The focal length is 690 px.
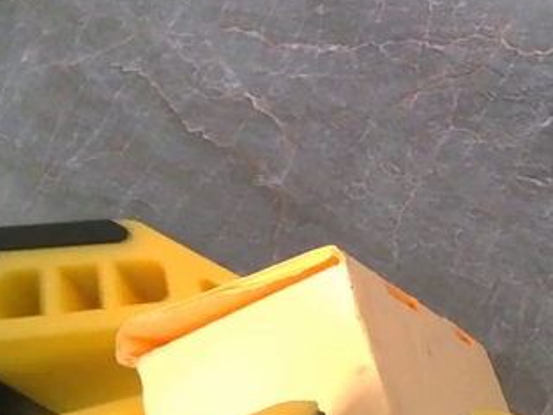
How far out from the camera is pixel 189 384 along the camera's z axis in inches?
4.36

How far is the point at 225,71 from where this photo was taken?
0.882 ft

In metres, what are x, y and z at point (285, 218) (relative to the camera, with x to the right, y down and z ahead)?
(0.004, 0.003, 0.233)

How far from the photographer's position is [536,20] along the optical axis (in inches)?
8.36

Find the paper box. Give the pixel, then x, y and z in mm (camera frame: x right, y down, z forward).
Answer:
(292, 355), at (3, 22, 103)

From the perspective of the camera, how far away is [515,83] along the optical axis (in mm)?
209

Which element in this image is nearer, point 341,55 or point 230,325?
point 230,325

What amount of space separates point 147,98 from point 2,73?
0.290ft

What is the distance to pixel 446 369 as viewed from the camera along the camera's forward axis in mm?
129

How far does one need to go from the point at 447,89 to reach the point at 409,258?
0.190ft

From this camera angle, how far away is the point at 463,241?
0.20 meters

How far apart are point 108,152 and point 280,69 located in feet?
0.25

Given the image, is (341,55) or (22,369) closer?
(22,369)

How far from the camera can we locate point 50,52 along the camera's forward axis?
322 mm

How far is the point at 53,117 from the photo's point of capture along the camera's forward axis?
1.002 ft

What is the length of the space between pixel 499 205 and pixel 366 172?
46mm

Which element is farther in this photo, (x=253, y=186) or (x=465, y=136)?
(x=253, y=186)

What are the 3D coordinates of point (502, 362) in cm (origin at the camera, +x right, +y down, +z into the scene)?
(6.2, 4.3, 18.3)
